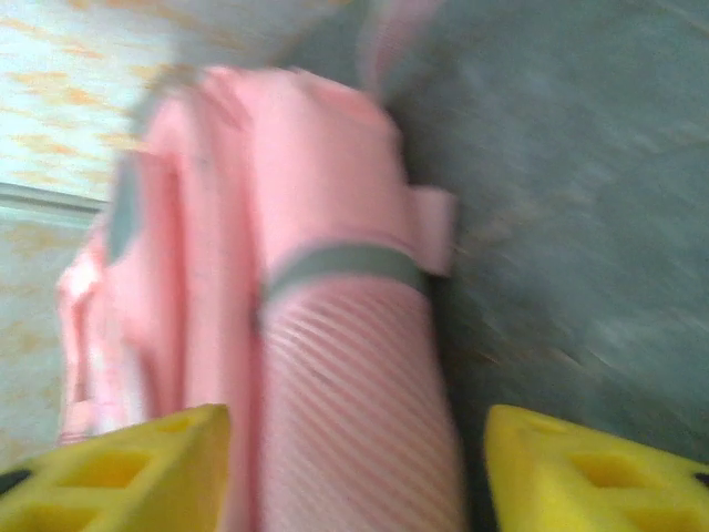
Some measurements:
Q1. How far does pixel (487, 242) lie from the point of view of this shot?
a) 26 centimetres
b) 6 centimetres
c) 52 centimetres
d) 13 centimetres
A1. d) 13 centimetres

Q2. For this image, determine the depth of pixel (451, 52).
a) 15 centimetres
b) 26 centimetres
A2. a) 15 centimetres

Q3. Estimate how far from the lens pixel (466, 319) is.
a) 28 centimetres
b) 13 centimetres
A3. b) 13 centimetres

